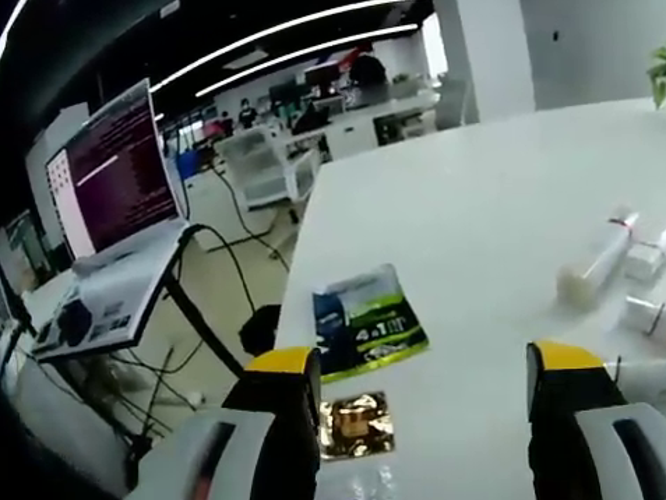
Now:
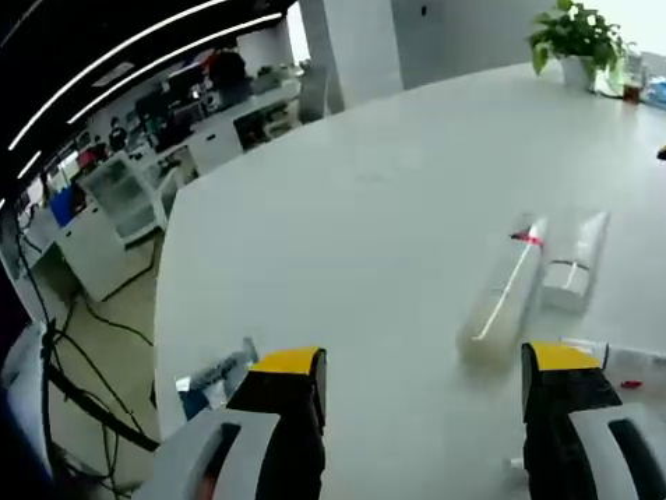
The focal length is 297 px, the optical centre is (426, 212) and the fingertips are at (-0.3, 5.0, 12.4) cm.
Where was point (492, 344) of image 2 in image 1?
[585, 285]
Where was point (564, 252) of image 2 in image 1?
[649, 238]
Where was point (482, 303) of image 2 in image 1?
[582, 255]
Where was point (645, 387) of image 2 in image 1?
out of view
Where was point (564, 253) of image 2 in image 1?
[649, 239]
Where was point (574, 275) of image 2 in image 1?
[652, 251]
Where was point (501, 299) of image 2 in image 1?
[600, 257]
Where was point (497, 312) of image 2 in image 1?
[596, 264]
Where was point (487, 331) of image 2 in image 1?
[588, 274]
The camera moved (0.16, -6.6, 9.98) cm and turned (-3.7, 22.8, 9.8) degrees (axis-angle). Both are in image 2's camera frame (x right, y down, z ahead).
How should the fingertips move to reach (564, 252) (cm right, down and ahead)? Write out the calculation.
In image 1: (649, 238)
Lens distortion: too large to triangulate
Depth ≈ 26.4 cm
Right of the camera ≈ 13.4 cm
Down from the camera ≈ 3.8 cm
Offset = (right, down, depth) - fingertips = (13.4, 3.8, 26.4) - (-0.3, 5.0, 12.4) = (13.7, -1.2, 14.0) cm
Is that point where the fingertips would close? no
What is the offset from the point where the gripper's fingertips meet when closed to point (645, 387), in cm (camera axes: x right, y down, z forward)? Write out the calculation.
In image 1: out of view, so can't triangulate
Depth ≈ 14.7 cm
Right of the camera ≈ 16.5 cm
Down from the camera ≈ 13.2 cm
Offset = (right, down, depth) - fingertips = (16.5, 13.2, 14.7) - (-0.3, 5.0, 12.4) = (16.8, 8.2, 2.3) cm
Is that point where the fingertips would close? no
